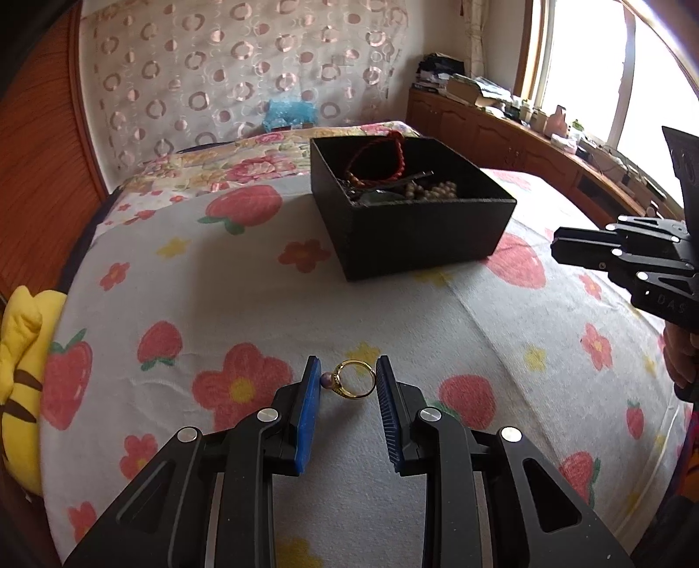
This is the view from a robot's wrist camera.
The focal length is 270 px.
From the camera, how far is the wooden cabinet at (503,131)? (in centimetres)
111.9 centimetres
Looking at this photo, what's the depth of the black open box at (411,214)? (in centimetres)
14.3 centimetres
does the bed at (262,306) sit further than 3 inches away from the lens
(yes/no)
yes
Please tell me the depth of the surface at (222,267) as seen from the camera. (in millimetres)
178 millimetres
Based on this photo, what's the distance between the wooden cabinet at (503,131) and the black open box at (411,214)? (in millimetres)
1559 millimetres
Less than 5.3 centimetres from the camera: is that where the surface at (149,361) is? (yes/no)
no
